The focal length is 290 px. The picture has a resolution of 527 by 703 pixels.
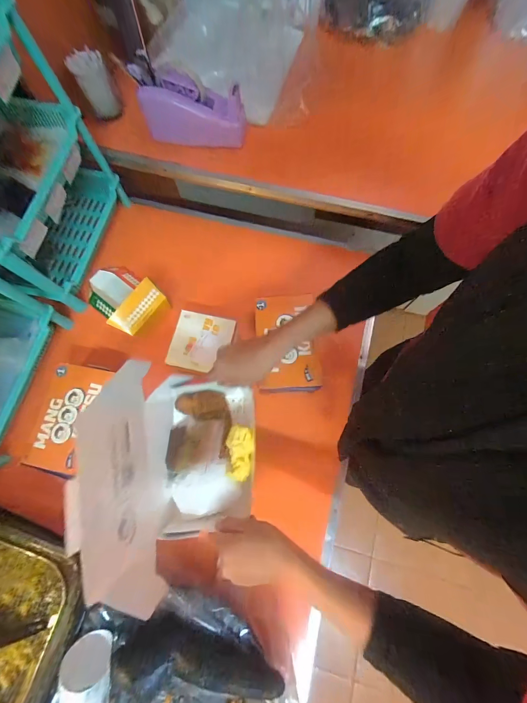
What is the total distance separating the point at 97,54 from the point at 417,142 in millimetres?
1037

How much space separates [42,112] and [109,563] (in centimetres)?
68.7

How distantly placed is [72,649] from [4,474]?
0.945 feet

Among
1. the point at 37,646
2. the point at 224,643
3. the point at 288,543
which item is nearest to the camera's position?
the point at 288,543

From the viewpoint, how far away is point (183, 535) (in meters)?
0.373

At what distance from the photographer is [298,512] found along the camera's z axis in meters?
0.514

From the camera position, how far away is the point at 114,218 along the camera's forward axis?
682mm

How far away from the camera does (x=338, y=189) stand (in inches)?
49.92

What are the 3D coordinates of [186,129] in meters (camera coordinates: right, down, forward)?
(-0.152, -0.442, 0.579)

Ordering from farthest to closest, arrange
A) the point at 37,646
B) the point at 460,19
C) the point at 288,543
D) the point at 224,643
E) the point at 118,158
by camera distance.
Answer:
the point at 460,19 → the point at 118,158 → the point at 37,646 → the point at 224,643 → the point at 288,543

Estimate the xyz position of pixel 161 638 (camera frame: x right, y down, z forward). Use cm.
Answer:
(-13.8, 38.8, 39.3)

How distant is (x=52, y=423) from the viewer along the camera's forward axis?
1.593ft

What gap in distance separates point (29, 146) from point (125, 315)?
1.190ft

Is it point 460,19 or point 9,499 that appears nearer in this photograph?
point 9,499

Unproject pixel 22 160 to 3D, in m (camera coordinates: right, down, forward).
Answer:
(-0.433, -0.343, 0.522)

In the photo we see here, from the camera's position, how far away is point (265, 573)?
32.8 cm

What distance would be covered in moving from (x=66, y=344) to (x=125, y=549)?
442 millimetres

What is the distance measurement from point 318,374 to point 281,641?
1.264 feet

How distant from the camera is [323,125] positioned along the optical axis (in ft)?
3.157

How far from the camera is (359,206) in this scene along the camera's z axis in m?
0.552

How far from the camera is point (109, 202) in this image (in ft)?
2.150

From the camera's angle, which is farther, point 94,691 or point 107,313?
point 107,313

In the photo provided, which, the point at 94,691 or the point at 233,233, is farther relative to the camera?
the point at 233,233
